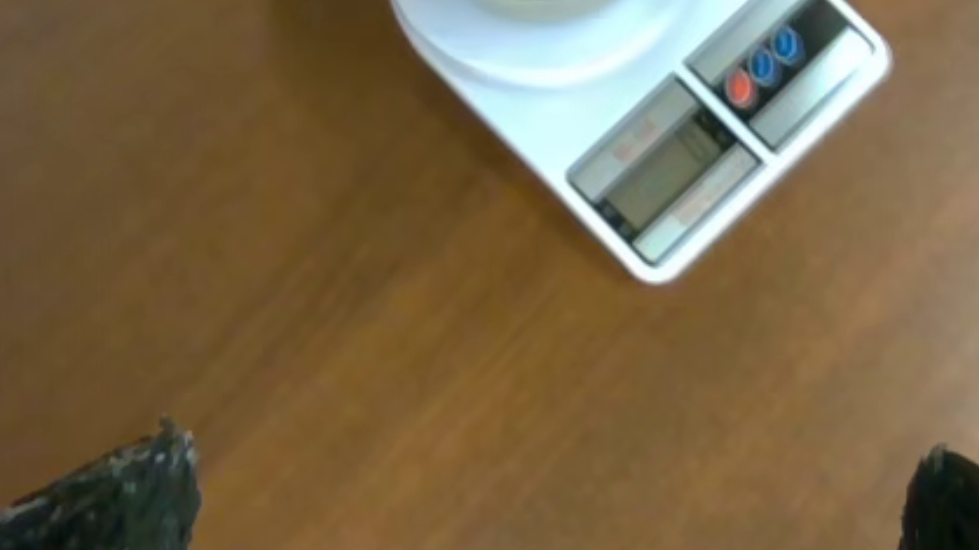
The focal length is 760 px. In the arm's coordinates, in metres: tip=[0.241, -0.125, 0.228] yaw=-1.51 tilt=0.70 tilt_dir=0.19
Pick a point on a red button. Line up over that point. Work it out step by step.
Red button: pixel (741, 90)
Going straight down, the gripper lands at: (618, 427)
Gap right in the image ≈ 0.056 m
Gap up in the image ≈ 0.144 m
Image right, in the arm's axes = (cos(yaw), sin(yaw)) = (cos(-1.51), sin(-1.51)) = (0.061, -0.998)
Image up, in the arm's axes = (-sin(yaw), cos(yaw)) = (0.998, 0.061)
Move = gap right × image right + gap up × image up = 0.056 × (0.061, -0.998) + 0.144 × (0.998, 0.061) = (0.147, -0.047) m
New position = tip + move = (0.241, -0.125) + (0.147, -0.047) = (0.388, -0.172) m
Distance to move = √(0.147² + (-0.047)²) = 0.154 m
Lined up before the move (within 0.02 m)? 0.154 ≥ 0.02, so no
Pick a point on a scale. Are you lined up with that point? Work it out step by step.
Scale: pixel (659, 99)
Going straight down, the gripper lands at: (618, 427)
Gap right in the image ≈ 0.019 m
Gap up in the image ≈ 0.139 m
Image right, in the arm's axes = (cos(yaw), sin(yaw)) = (cos(-1.51), sin(-1.51)) = (0.061, -0.998)
Image up, in the arm's axes = (-sin(yaw), cos(yaw)) = (0.998, 0.061)
Move = gap right × image right + gap up × image up = 0.019 × (0.061, -0.998) + 0.139 × (0.998, 0.061) = (0.140, -0.010) m
New position = tip + move = (0.241, -0.125) + (0.140, -0.010) = (0.381, -0.135) m
Distance to move = √(0.140² + (-0.010)²) = 0.140 m
Lined up (within 0.02 m)? 0.140 ≥ 0.02, so no
